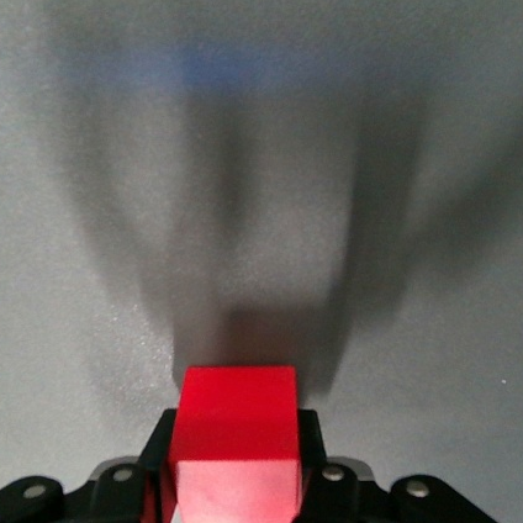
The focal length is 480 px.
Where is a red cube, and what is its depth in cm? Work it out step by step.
Location: (237, 447)
Endpoints: (169, 448), (299, 448)
Size in the image = 299 - 169 = 130 px
Real size: about 3.5 cm
Distance = focal length * real size / size in the image = 480 * 3.5 / 130 = 12.9 cm
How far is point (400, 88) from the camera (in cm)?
11.2
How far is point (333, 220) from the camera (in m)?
0.130
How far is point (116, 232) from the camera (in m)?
0.131
